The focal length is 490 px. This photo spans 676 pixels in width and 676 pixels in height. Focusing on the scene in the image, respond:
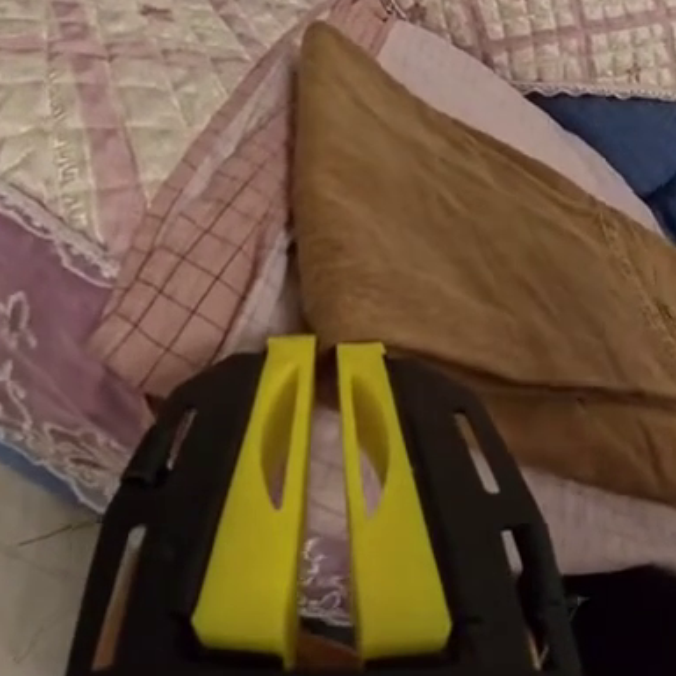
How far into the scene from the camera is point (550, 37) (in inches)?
41.49

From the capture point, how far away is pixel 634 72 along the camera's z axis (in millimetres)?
1101

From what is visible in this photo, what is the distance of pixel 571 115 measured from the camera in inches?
47.51

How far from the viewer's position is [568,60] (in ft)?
3.566

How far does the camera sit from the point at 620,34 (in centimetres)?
104.4
